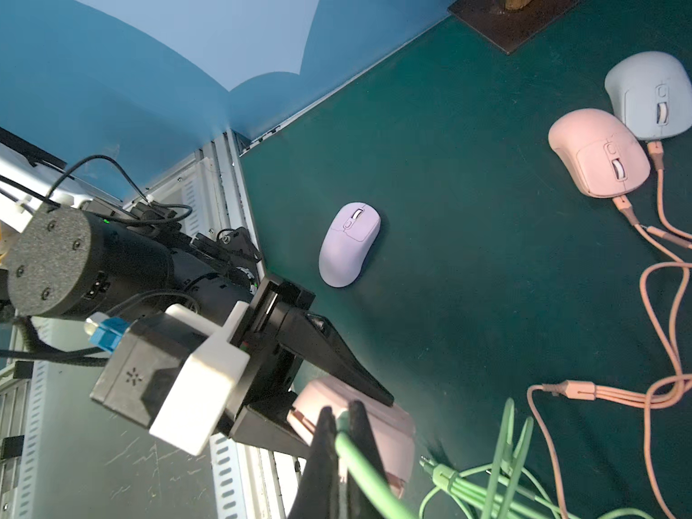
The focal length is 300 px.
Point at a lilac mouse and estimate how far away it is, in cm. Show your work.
Location: (349, 244)
Opposite edges: (328, 284), (366, 204)
Apparent size = √((366 − 328)² + (284 − 204)²) = 89 px
True size ≈ 11.2 cm
Distance = focal length × true size ÷ apparent size = 300 × 11.2 ÷ 89 = 37.8 cm
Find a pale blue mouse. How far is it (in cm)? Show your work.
Location: (652, 98)
Opposite edges: (637, 53), (666, 137)
Apparent size = √((666 − 637)² + (137 − 53)²) = 89 px
True size ≈ 10.0 cm
Distance = focal length × true size ÷ apparent size = 300 × 10.0 ÷ 89 = 33.7 cm
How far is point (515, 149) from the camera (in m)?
0.38
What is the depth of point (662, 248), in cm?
29.3
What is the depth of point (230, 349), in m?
0.13
